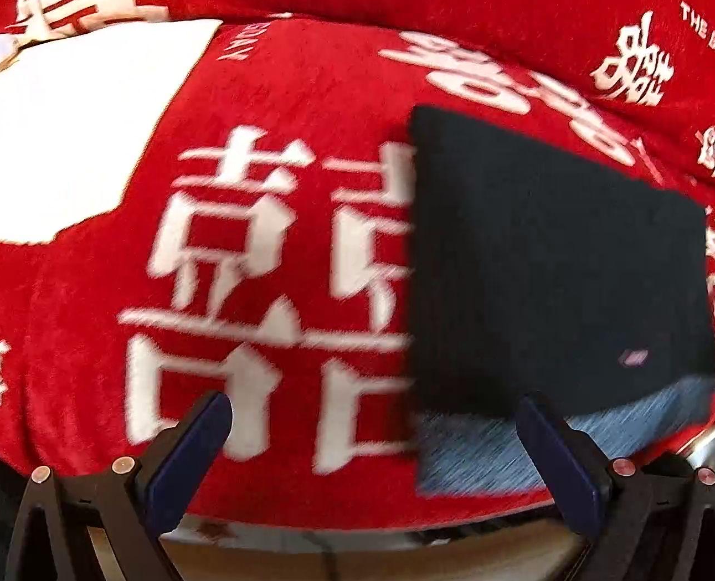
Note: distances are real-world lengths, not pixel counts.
Euclidean the point at x=631, y=142–the point at x=221, y=375: 625 mm.
closer one (the point at x=631, y=142, the point at x=291, y=60): The point at x=291, y=60.
the point at x=199, y=178 / the point at x=332, y=33 distance: 276 mm.
distance to the point at x=199, y=178 minus distance to the point at x=221, y=375: 33 mm.
distance between the point at x=335, y=462 and the point at x=233, y=292: 103 mm.
the point at x=332, y=33 depth estimate: 322 mm.
